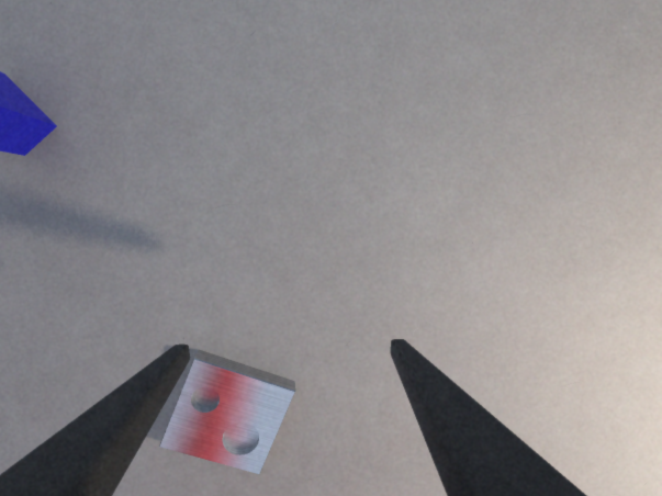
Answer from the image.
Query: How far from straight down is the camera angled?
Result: approximately 13 deg
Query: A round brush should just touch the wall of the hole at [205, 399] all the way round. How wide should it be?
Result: approximately 1.6 cm
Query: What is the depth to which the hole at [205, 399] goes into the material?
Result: approximately 0.6 cm
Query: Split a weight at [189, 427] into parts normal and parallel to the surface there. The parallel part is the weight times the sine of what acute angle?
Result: approximately 0 deg
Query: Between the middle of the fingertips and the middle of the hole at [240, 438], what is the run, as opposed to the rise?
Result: approximately 8.4 cm
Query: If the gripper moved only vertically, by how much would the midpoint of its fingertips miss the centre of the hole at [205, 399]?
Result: approximately 7.1 cm
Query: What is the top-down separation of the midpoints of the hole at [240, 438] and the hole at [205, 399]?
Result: approximately 3.3 cm
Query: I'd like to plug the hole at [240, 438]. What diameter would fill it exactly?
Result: approximately 2.1 cm
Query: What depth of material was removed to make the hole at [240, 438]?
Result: approximately 0.4 cm
